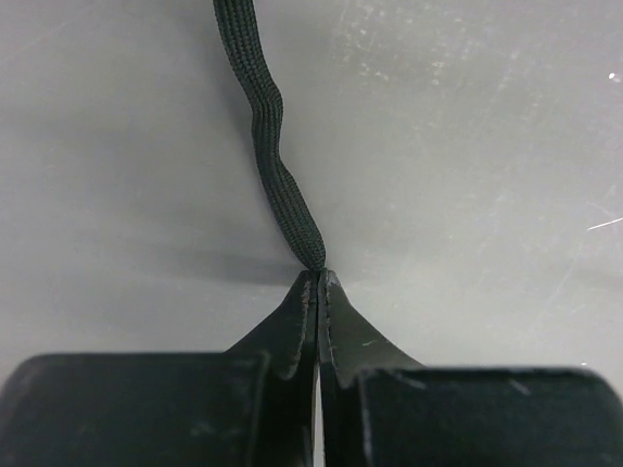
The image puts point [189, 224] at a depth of 140 mm.
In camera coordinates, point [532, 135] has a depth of 130 mm.
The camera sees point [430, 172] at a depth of 135 mm.
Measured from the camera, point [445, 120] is 127 mm away.
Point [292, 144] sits 129 mm from the camera.
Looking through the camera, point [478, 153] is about 132 mm away.
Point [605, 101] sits 126 mm from the camera.
